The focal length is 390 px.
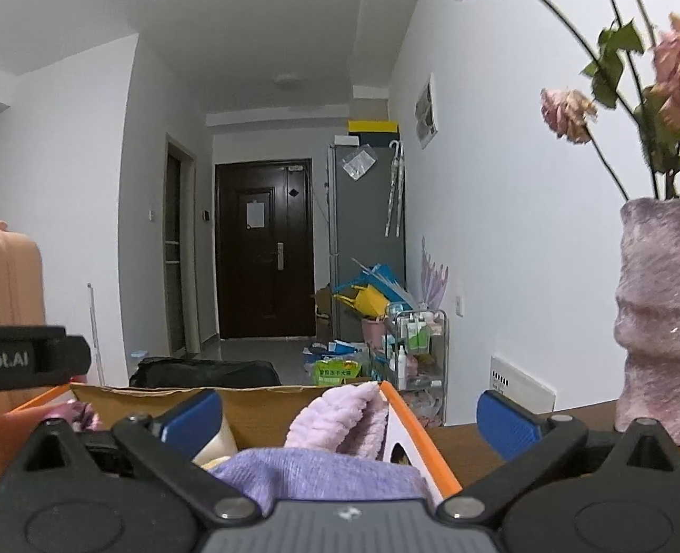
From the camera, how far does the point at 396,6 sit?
2.135 meters

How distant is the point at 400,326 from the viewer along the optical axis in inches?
72.71

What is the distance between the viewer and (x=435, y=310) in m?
2.055

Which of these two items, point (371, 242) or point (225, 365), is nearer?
point (225, 365)

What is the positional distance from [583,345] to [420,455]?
0.745m

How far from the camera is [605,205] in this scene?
2.221ft

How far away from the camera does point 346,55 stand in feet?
10.239

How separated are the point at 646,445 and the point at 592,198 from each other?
2.748 feet

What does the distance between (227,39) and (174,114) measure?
958 millimetres

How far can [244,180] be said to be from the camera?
15.038 ft

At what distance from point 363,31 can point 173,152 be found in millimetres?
2118

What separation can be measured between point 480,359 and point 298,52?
2950mm

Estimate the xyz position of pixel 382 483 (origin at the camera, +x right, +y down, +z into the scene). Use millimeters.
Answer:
(18, 90, 153)

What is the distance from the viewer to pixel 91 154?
231.1 centimetres

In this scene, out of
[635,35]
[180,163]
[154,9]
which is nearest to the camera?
[635,35]

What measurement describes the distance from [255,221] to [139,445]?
15.379 feet

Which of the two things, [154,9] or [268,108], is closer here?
[154,9]

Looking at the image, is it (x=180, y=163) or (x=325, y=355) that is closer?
(x=325, y=355)

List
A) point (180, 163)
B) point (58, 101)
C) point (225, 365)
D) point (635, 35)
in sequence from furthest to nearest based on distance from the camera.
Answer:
point (180, 163) → point (58, 101) → point (225, 365) → point (635, 35)

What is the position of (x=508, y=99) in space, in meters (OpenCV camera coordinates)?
(0.529, -0.571, 1.077)

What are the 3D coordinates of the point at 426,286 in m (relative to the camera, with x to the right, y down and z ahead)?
(0.504, 0.055, 2.269)

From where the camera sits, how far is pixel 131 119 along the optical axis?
2446mm

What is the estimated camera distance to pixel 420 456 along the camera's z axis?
0.218m
